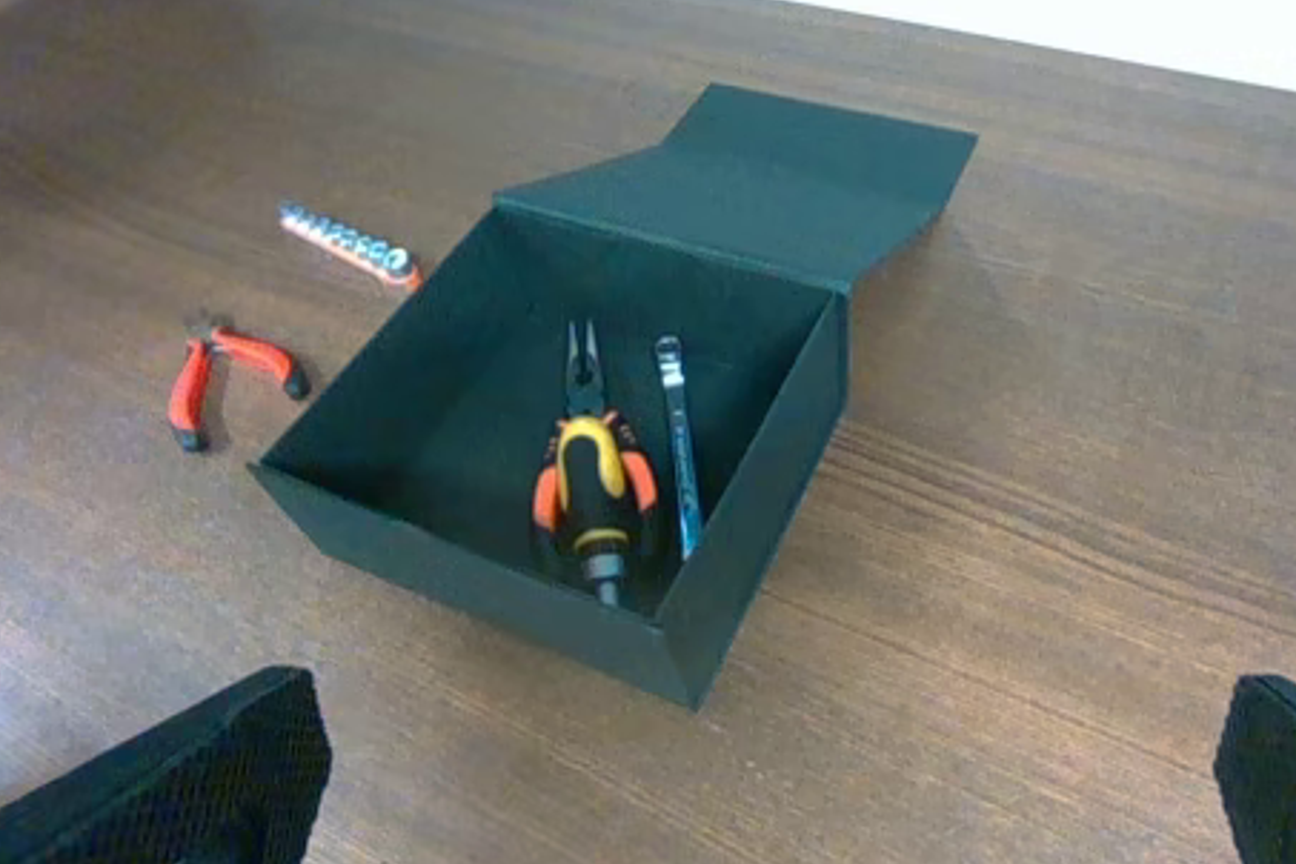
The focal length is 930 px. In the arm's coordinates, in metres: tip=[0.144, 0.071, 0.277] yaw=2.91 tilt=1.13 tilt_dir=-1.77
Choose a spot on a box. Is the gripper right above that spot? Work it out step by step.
Box: pixel (705, 238)
Going straight down, the gripper lands: below the image
Error right in the image ≈ -0.048 m
Error up in the image ≈ 0.314 m
Image right, in the arm's axes = (cos(yaw), sin(yaw)) = (cos(2.91), sin(2.91)) = (-0.973, 0.230)
Image up, in the arm's axes = (-sin(yaw), cos(yaw)) = (-0.230, -0.973)
Move = error right × image right + error up × image up = -0.048 × (-0.973, 0.230) + 0.314 × (-0.230, -0.973) = (-0.026, -0.317) m
New position = tip + move = (0.144, 0.071) + (-0.026, -0.317) = (0.118, -0.246) m
Distance to move = √((-0.026)² + (-0.317)²) = 0.318 m
Lined up (within 0.02 m)? 0.318 ≥ 0.02, so no
